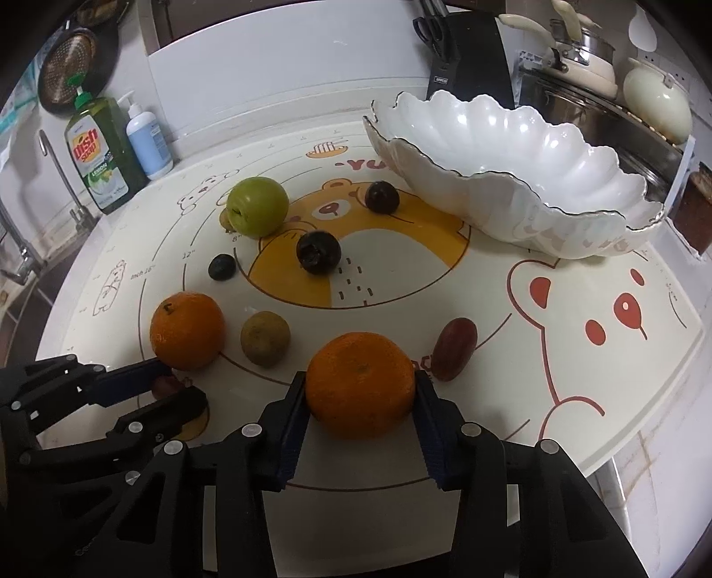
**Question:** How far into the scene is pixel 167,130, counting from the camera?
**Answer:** 34.9 cm

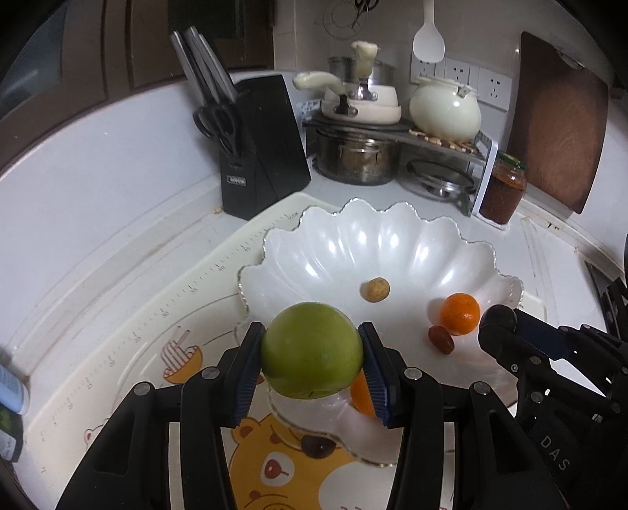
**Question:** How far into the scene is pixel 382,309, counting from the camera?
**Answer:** 25.4 cm

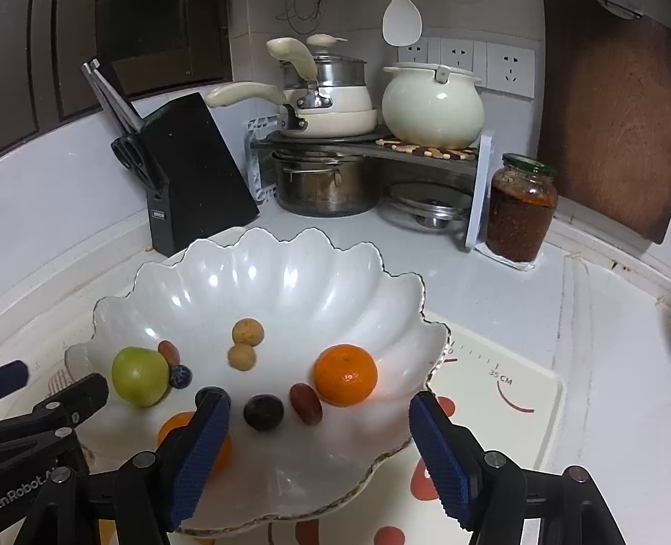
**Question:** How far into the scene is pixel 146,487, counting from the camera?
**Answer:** 5.3 cm

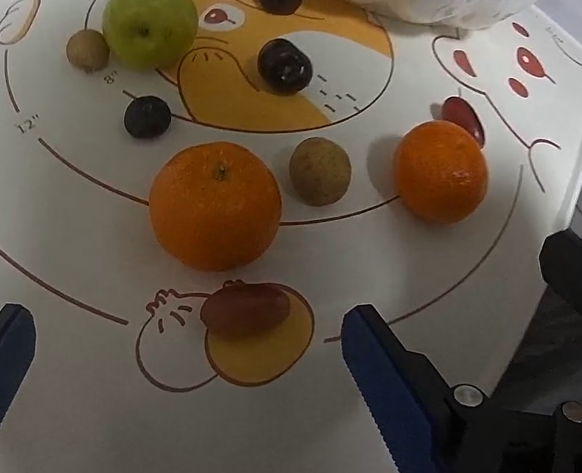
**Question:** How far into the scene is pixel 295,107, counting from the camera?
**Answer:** 21.0 cm

